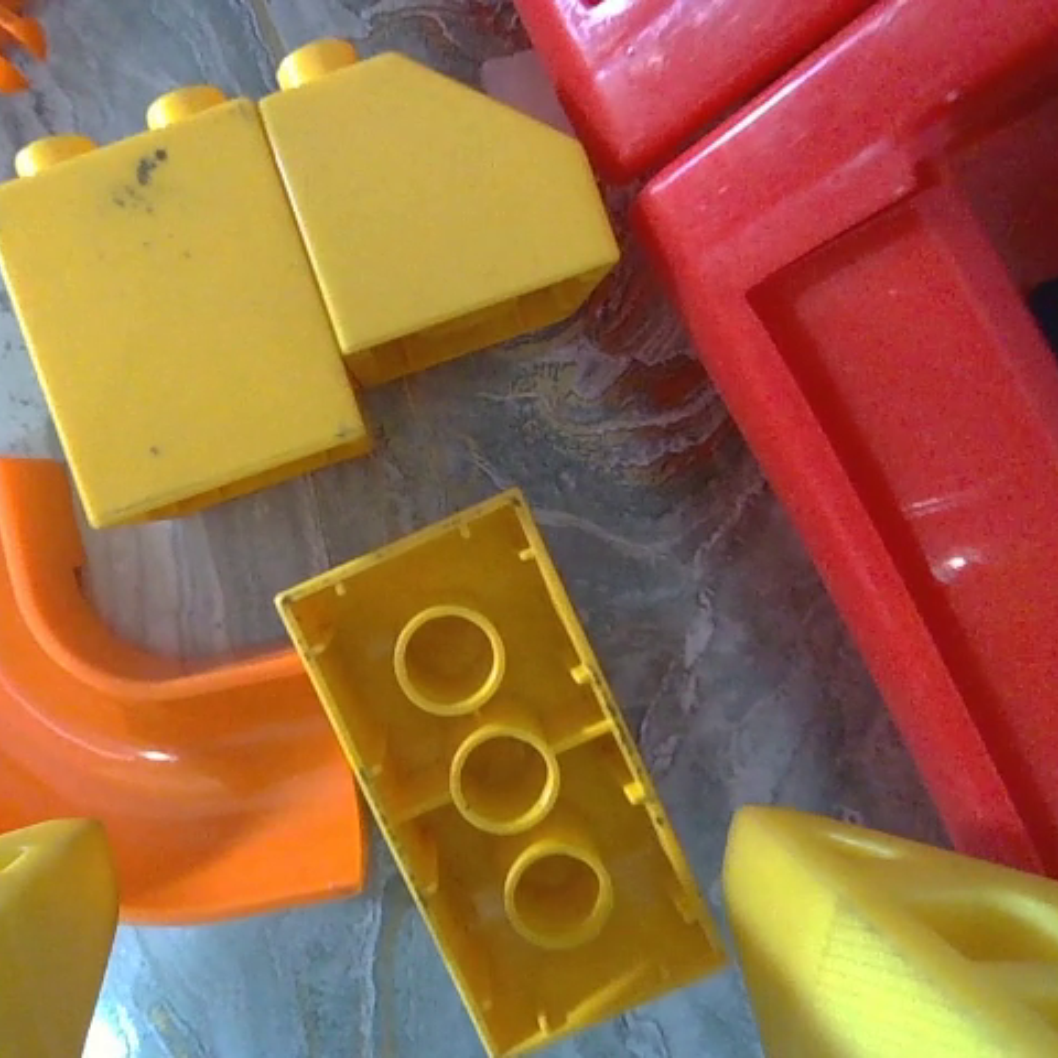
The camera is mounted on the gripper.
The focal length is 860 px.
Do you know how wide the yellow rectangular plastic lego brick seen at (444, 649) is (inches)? 1.2
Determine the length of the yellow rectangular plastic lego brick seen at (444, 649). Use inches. 2.5
